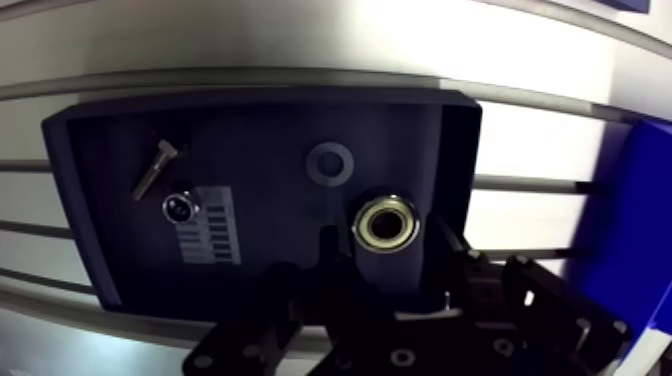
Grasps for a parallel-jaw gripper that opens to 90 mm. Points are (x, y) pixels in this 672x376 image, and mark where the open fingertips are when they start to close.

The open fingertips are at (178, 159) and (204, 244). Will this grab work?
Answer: No

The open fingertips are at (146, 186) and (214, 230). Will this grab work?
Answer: No

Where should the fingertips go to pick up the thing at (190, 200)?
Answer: [[161, 223], [209, 175]]

